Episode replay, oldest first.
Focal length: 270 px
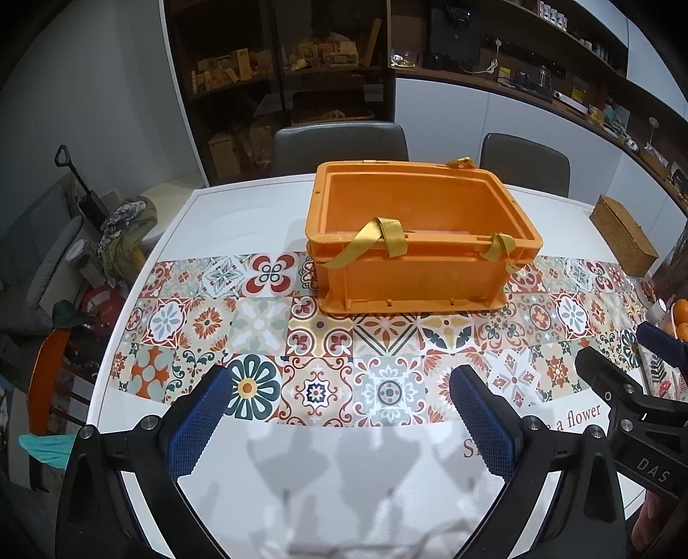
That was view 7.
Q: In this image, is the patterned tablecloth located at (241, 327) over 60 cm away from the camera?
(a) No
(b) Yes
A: a
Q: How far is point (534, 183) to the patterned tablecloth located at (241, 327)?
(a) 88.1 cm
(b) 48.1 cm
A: a
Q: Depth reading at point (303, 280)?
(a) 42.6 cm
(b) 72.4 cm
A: a
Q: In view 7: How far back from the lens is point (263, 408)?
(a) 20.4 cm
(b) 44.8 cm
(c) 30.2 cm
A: c
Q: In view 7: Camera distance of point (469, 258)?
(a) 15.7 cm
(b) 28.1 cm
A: b
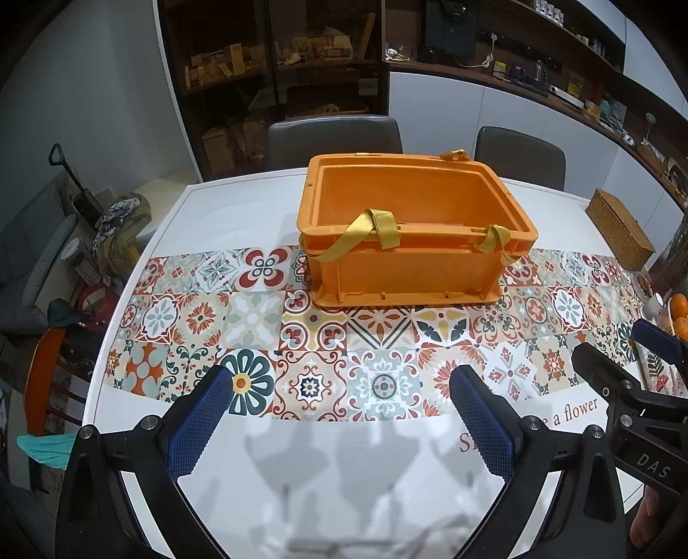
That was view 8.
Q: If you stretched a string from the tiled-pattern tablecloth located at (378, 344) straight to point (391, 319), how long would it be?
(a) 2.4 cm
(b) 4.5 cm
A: b
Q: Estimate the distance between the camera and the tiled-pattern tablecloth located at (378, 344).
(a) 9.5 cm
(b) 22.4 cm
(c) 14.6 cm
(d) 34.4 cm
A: d
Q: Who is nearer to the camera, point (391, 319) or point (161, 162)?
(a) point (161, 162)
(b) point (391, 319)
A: b
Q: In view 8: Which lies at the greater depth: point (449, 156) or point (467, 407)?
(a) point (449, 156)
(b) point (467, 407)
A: a
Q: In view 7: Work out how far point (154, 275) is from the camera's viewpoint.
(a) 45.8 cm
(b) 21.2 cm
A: a
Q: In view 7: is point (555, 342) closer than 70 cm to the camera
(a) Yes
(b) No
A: a
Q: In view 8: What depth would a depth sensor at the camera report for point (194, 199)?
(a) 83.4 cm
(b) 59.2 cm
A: b
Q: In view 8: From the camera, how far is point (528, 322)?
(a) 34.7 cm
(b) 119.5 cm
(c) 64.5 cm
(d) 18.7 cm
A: a
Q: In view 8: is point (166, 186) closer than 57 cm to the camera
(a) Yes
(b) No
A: b
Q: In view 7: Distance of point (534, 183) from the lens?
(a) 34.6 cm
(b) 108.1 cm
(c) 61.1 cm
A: c
